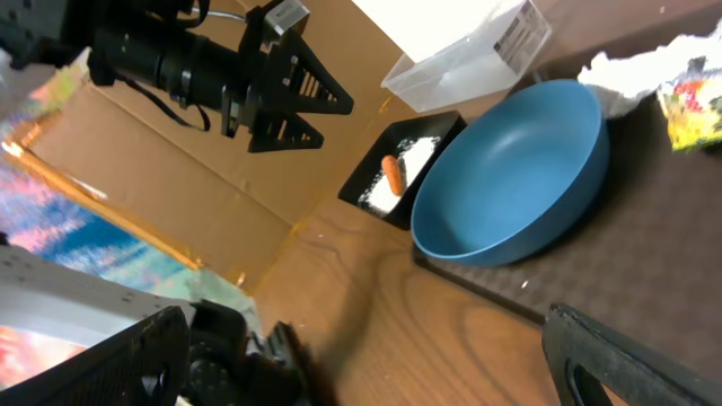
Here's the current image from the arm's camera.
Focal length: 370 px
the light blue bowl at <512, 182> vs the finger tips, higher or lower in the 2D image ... higher
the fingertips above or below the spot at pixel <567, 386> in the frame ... above
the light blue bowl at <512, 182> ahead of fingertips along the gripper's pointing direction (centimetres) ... 27.5
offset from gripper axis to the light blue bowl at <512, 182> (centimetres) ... right: 15.6 / down: 6.5
